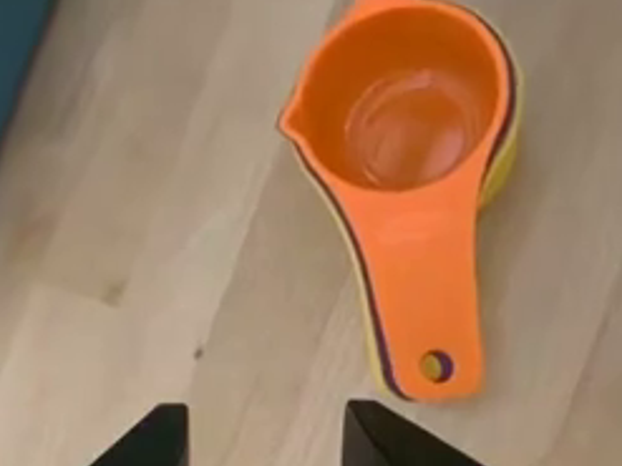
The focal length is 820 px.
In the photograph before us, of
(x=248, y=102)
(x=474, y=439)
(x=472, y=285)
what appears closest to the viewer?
(x=472, y=285)

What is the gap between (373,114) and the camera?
0.322m

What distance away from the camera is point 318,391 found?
1.052 feet

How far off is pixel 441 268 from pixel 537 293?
5.7cm

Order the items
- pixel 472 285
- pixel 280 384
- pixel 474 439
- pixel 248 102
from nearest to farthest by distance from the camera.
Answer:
pixel 472 285 < pixel 474 439 < pixel 280 384 < pixel 248 102

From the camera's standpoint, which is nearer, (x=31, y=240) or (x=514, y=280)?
(x=514, y=280)

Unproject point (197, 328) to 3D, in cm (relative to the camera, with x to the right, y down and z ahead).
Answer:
(-4.9, 4.1, 34.2)

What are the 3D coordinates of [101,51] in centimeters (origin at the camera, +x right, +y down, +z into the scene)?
(-10.2, -8.7, 39.3)

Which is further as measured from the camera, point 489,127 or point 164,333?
point 164,333

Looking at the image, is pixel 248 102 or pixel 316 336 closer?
pixel 316 336

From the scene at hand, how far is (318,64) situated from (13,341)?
0.189m

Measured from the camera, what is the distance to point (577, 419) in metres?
0.294

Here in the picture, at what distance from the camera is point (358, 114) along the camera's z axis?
0.321 meters

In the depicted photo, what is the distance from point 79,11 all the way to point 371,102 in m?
0.170

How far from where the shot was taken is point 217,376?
333mm

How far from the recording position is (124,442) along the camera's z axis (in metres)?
0.090

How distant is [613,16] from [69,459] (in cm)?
28.2

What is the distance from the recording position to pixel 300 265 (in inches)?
13.26

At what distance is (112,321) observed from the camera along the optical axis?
1.160ft

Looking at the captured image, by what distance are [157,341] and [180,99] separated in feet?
0.366

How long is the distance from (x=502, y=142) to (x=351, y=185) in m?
0.055

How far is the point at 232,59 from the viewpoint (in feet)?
1.222

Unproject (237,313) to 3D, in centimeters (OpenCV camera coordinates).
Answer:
(-3.1, 3.4, 33.9)
